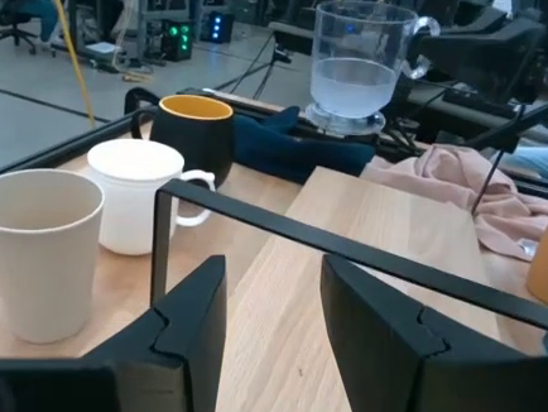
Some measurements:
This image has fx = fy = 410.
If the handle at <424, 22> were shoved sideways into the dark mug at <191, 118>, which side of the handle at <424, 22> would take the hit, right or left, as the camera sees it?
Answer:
left
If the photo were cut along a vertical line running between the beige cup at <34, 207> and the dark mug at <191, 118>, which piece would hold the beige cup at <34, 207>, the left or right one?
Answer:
left
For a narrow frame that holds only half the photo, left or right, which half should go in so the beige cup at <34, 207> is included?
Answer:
left
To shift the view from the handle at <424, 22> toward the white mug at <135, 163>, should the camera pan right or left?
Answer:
left
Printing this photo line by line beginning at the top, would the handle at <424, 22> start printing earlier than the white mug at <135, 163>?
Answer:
yes
